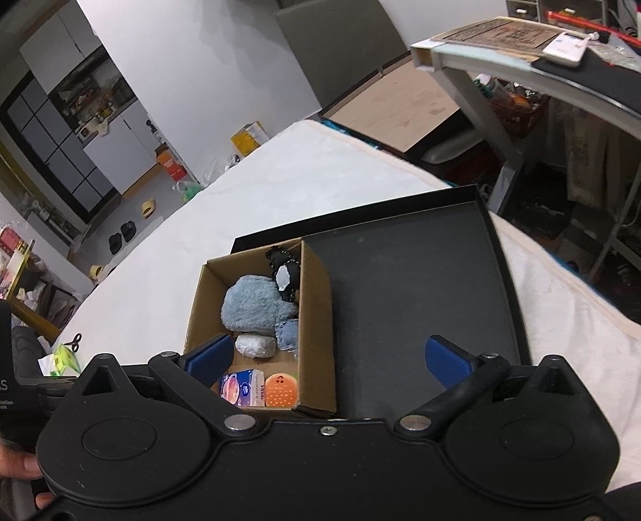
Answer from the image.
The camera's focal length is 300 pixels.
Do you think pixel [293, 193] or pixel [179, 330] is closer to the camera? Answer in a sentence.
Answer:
That's pixel [179, 330].
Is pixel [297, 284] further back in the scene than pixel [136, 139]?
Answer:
No
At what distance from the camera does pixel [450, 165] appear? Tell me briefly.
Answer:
Somewhere near 52.2 cm.
